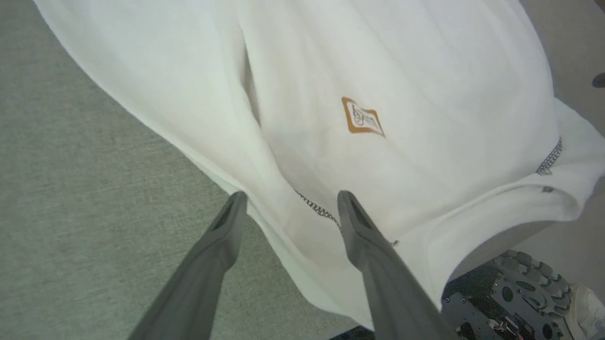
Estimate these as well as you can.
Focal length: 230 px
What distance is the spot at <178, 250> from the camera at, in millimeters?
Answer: Somewhere near 118 mm.
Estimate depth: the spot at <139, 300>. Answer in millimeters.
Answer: Around 110 mm.
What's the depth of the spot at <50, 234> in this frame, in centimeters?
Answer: I'd say 10.5 cm.
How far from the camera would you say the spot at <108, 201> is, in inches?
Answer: The depth is 4.5 in.
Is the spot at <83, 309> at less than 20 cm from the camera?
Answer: yes
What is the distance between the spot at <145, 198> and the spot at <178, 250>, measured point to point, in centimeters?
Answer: Looks like 3.2 cm.
